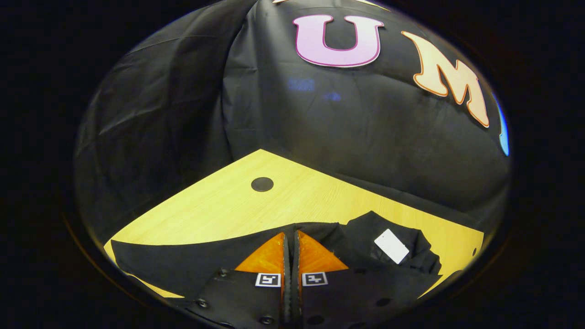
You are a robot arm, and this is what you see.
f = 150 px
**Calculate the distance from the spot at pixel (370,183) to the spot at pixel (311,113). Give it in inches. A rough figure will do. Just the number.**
12

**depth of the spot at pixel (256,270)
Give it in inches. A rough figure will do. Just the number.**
3

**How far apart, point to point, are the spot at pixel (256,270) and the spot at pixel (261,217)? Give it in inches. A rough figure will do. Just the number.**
7

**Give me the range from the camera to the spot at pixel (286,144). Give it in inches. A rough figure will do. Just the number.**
20

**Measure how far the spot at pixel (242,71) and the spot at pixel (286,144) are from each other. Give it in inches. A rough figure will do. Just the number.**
15

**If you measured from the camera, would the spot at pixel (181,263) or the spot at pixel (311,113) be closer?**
spot at pixel (181,263)

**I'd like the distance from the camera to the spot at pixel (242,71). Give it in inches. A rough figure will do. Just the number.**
16

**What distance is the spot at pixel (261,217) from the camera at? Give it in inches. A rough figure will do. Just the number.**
10

